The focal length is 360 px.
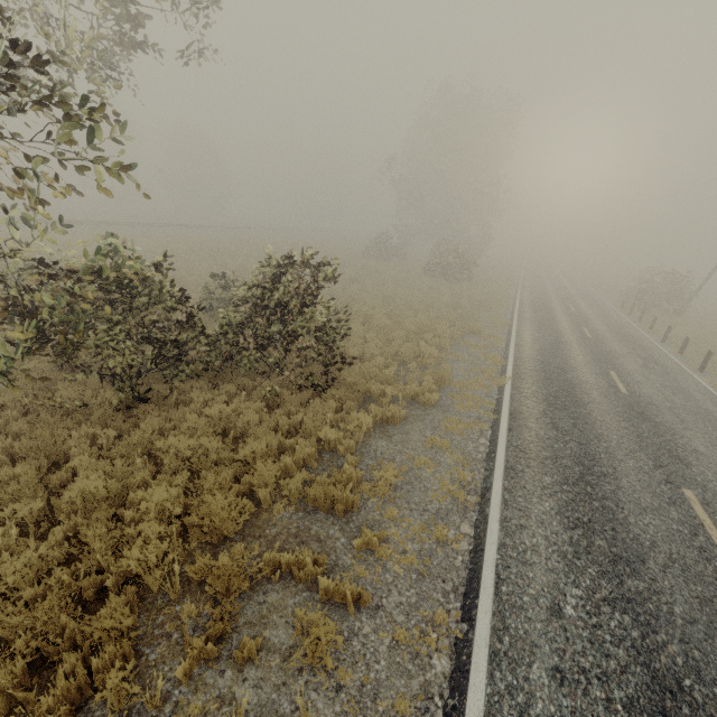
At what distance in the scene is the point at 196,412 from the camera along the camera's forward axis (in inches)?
324

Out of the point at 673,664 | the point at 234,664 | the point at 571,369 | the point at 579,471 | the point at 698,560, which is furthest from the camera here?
the point at 571,369

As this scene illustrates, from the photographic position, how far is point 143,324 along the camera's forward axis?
770 centimetres

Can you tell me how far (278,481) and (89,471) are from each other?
3.14 metres

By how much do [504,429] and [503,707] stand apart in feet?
19.6

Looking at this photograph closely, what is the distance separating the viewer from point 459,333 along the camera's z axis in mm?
16266

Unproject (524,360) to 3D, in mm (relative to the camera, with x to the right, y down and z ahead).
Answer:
(6508, 66, 14023)

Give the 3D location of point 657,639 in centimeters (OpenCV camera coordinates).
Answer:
(376, 353, 452)

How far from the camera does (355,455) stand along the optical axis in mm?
7559

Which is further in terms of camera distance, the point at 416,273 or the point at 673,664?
the point at 416,273

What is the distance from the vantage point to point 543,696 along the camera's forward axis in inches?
152

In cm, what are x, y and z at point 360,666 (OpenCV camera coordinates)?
(2, 349, 407)

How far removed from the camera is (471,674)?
3998mm

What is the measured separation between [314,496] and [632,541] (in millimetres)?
5329

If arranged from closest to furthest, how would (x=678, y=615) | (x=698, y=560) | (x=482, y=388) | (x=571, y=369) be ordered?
(x=678, y=615) < (x=698, y=560) < (x=482, y=388) < (x=571, y=369)

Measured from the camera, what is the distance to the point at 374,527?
5.89m

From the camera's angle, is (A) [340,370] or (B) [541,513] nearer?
(B) [541,513]

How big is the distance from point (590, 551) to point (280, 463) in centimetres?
538

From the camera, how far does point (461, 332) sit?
650 inches

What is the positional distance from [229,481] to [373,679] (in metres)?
3.70

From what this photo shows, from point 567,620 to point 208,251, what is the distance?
29.6 meters

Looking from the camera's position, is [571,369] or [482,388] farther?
[571,369]
